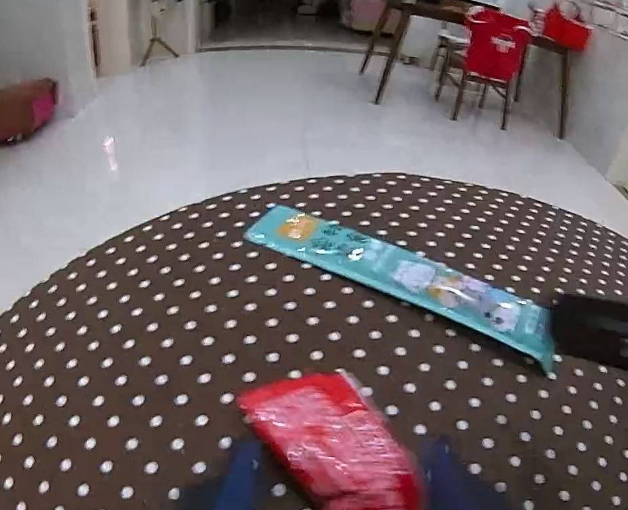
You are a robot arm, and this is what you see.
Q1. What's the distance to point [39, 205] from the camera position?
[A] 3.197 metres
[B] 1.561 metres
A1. B

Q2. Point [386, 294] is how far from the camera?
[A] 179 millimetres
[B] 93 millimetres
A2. A

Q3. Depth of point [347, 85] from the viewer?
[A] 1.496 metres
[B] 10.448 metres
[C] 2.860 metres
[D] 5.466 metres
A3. C

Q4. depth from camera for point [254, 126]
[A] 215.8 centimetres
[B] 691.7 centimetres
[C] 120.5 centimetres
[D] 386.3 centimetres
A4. A

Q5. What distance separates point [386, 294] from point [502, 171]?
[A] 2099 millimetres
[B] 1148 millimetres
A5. A

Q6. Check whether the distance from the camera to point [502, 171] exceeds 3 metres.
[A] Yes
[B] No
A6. B

